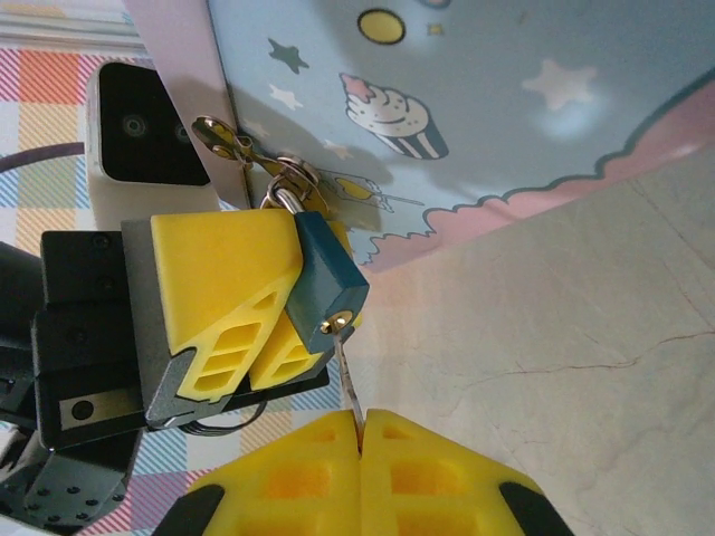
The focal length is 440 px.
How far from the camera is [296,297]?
0.101 meters

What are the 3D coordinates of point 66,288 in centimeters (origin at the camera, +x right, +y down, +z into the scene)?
(-8.9, 0.6, 13.5)

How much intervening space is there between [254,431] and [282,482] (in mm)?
728

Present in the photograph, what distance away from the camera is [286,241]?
0.097m

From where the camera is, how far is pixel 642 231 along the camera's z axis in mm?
124

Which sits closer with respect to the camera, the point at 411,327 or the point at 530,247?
the point at 530,247

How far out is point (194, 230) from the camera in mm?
101

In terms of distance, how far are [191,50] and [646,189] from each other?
0.397 feet

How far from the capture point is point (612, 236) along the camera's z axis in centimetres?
13.5

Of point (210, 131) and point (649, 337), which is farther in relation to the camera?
point (649, 337)

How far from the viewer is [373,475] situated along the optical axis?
66 millimetres

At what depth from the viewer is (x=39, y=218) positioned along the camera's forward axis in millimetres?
705

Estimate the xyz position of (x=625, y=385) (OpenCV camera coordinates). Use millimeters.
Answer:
(82, 35, 131)

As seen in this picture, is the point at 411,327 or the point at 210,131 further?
the point at 411,327

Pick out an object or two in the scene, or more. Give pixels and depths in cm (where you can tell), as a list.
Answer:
- tiny dark-blue metal padlock [333,274]: 9.2 cm
- thin silver key [345,376]
- pale-blue cartoon tin [503,102]

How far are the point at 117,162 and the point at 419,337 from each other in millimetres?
227

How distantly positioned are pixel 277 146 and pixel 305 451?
6.6cm

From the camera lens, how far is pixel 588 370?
146 millimetres
